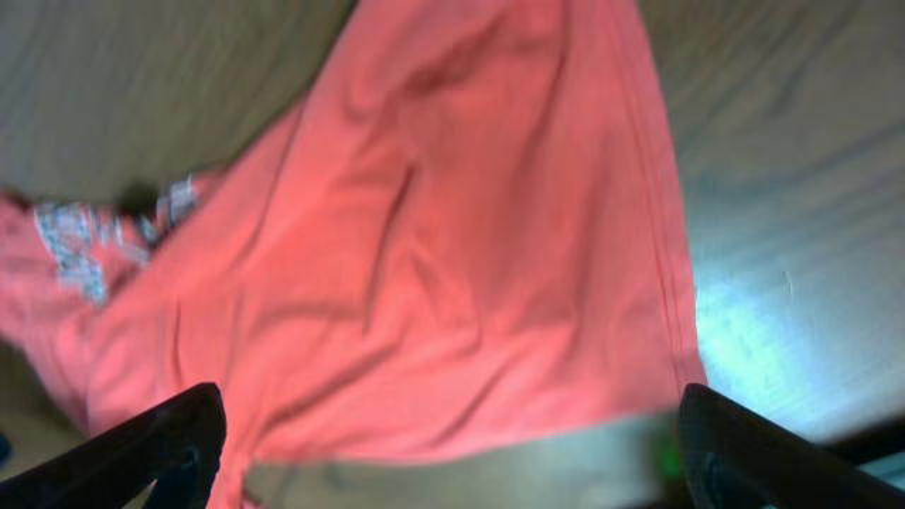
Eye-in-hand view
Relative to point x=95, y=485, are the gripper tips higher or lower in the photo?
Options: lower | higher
higher
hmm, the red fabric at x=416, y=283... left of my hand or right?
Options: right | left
left
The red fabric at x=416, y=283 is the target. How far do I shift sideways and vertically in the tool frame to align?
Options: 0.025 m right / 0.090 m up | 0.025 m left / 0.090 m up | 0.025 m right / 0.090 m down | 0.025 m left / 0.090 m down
0.025 m left / 0.090 m down
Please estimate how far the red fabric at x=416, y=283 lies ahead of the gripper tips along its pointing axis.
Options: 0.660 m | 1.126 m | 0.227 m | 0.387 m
0.227 m
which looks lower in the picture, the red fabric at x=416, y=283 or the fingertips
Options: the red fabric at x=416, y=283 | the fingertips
the fingertips
